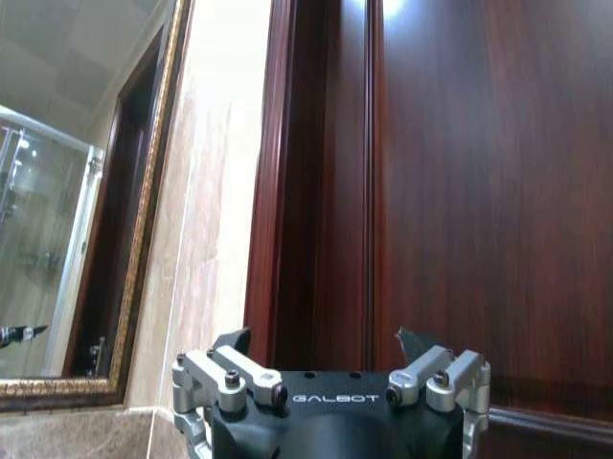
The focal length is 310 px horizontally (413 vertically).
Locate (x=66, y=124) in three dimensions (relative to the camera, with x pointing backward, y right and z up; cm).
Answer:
(-222.2, -173.3, 58.5)

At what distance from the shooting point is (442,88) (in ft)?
1.73

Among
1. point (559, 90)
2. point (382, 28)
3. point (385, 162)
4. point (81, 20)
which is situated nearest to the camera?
point (559, 90)

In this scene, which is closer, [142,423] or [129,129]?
[142,423]

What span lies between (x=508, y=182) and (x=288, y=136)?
1.295ft

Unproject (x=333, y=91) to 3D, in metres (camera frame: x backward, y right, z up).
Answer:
(-0.724, 0.058, 0.249)

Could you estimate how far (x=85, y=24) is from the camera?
1.67 m

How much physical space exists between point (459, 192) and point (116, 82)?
217.4 cm

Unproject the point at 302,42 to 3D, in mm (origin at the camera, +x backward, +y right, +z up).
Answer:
(-715, -15, 329)

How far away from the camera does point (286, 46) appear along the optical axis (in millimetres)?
684

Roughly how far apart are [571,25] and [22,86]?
281.9 centimetres

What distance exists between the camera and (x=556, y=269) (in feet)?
1.21

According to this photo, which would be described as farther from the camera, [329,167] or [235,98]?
[235,98]

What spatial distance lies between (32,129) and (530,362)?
2.57 meters

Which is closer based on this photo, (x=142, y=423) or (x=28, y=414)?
(x=28, y=414)

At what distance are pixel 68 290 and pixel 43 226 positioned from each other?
469mm

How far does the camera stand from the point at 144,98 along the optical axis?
153.7cm

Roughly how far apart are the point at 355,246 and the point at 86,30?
1907mm

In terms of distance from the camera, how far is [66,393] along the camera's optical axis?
657mm

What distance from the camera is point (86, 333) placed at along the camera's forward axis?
1.54m

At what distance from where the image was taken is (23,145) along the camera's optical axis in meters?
1.92

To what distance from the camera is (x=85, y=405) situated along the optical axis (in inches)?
26.87

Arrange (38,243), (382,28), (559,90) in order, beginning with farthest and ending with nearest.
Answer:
(38,243) > (382,28) > (559,90)
